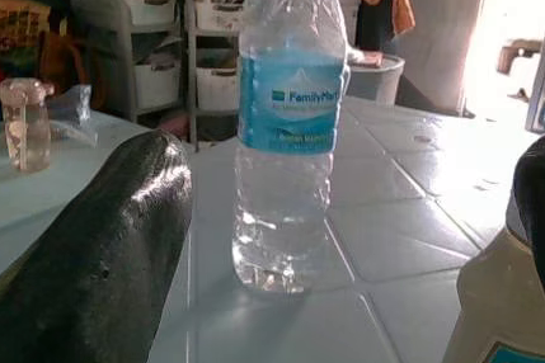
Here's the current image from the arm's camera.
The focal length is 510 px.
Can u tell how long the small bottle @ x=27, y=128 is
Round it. 19 cm
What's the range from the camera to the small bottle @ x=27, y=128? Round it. 102 cm
